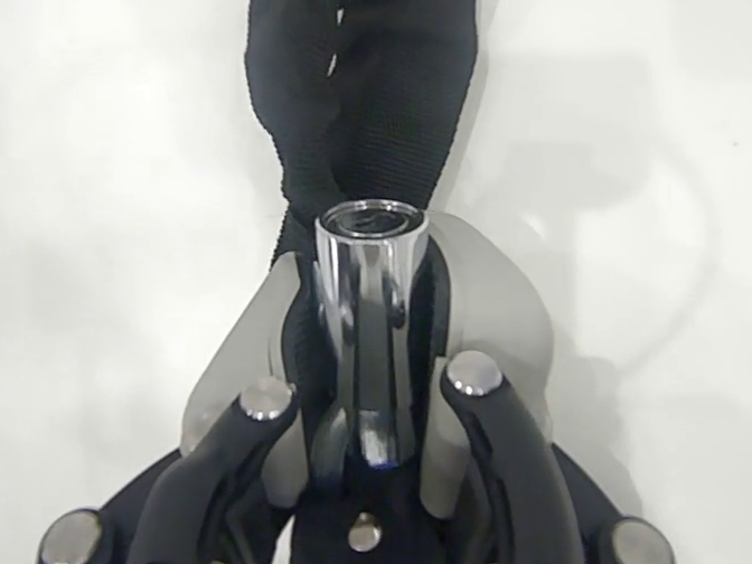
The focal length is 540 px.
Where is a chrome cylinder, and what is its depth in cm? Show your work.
Location: (363, 253)
Edge pixels: (364, 464), (373, 199)
Apparent span = √((373 - 364)² + (464 - 199)²) = 265 px
Physical span ≈ 5.4 cm
Depth = focal length · physical span / apparent span = 540 · 5.4 / 265 = 11.0 cm
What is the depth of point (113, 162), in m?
0.17
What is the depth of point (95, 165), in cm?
17.0
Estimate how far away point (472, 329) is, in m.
0.10
